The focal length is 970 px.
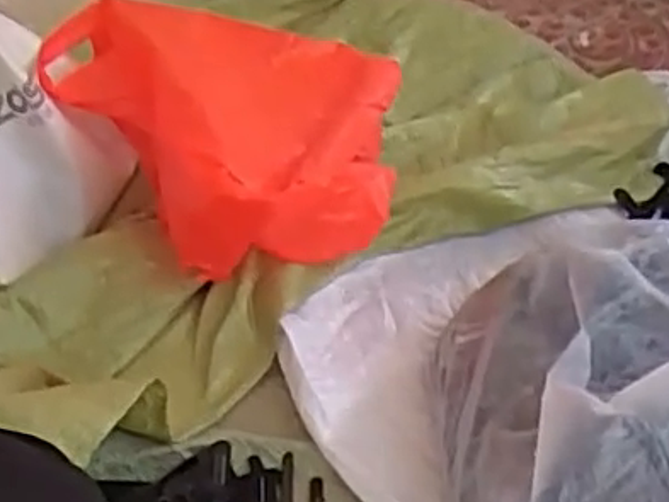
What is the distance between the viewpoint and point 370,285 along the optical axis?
3.038 ft

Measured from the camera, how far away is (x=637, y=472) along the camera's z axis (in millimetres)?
617

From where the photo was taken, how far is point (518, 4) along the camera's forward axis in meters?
1.17

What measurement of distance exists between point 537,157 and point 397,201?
0.483ft

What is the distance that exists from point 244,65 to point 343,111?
3.97 inches

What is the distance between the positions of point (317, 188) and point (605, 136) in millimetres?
352

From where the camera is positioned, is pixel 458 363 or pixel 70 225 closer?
pixel 458 363

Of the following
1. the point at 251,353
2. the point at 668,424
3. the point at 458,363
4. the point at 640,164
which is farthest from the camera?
the point at 640,164

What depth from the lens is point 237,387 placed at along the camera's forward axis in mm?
865

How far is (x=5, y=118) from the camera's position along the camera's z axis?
0.90 metres

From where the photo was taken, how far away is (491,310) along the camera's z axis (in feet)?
2.61

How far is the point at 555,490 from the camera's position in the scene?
63.6cm

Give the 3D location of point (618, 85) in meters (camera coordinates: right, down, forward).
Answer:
(0.298, -0.173, 1.039)

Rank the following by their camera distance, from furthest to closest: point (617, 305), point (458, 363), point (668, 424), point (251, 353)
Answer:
point (251, 353)
point (458, 363)
point (617, 305)
point (668, 424)

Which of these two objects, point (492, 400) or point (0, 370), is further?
point (0, 370)

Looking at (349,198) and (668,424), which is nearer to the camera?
(668,424)

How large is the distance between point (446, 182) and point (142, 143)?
0.30 meters

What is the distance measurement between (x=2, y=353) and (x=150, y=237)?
0.17 meters

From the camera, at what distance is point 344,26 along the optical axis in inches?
43.90

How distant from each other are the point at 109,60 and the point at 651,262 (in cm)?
53.9

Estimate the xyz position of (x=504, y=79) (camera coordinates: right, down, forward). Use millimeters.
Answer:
(185, -187, 1074)

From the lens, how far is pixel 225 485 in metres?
0.78

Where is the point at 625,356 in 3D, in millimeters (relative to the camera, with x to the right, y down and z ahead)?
(212, 77, 720)
